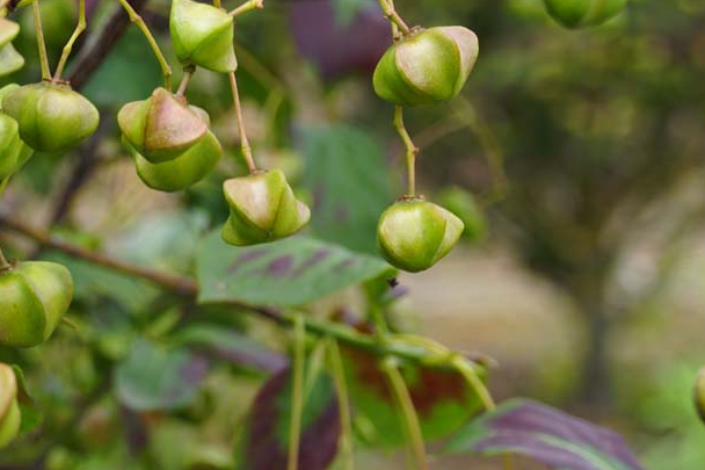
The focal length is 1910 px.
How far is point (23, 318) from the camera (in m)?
0.225
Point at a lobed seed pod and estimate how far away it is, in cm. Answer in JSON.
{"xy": [426, 65], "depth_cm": 22.8}
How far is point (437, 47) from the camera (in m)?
0.228
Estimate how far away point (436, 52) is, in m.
0.228
